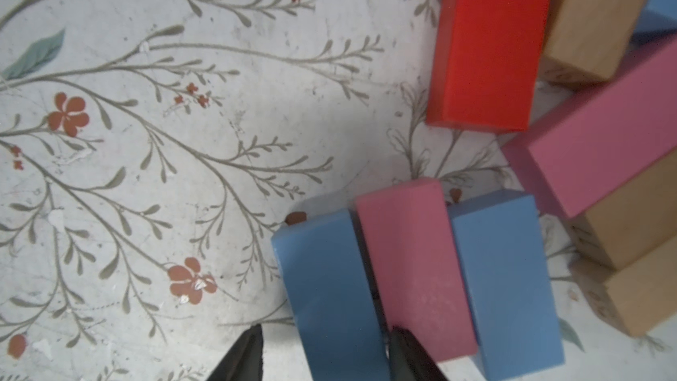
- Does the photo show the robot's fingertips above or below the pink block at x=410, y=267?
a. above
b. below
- b
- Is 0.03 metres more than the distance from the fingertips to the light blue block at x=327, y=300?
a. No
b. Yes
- b
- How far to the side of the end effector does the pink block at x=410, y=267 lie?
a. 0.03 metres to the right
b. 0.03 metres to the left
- a
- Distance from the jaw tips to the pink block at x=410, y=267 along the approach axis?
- 0.01 metres.
